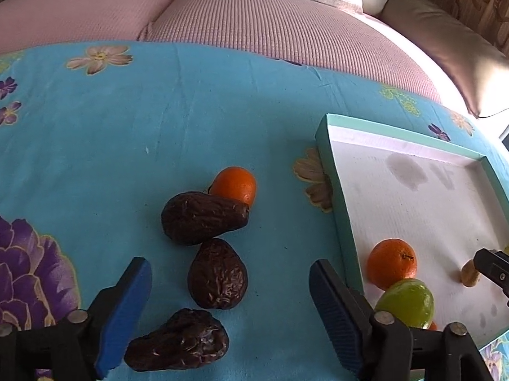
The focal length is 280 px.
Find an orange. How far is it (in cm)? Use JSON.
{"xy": [234, 182], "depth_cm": 18.5}
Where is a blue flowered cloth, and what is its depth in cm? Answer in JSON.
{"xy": [24, 192], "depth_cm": 18.1}
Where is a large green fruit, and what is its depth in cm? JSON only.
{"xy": [409, 299], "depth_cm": 12.3}
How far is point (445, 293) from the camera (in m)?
0.177
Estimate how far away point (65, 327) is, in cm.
6.4
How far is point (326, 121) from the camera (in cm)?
23.1
